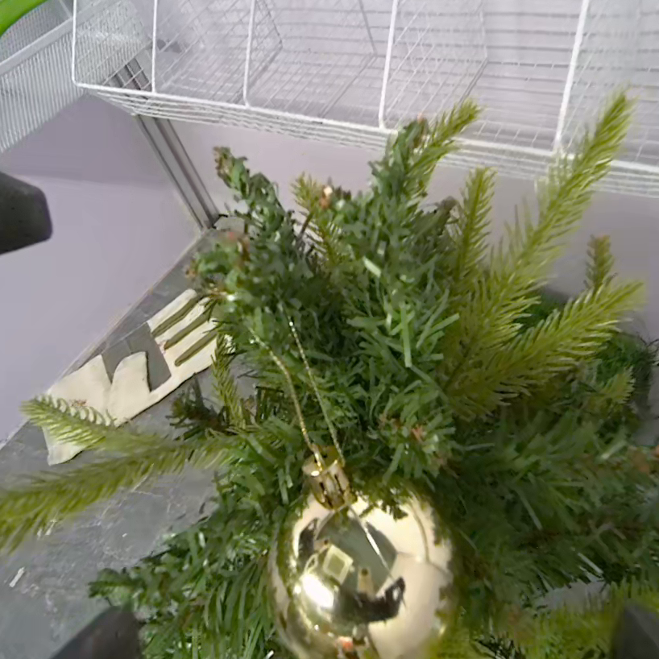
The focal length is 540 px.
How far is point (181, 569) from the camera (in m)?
0.150
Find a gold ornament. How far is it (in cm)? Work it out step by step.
Pixel: (362, 561)
Endpoints: (276, 546), (448, 617)
Size in the image = sqrt((448 - 276)^2 + (617 - 546)^2) = 186 px
Actual size: about 5.0 cm
Depth = focal length * actual size / size in the image = 540 * 5.0 / 186 = 14.5 cm
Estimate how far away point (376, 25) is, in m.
0.459
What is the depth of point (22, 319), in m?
0.701
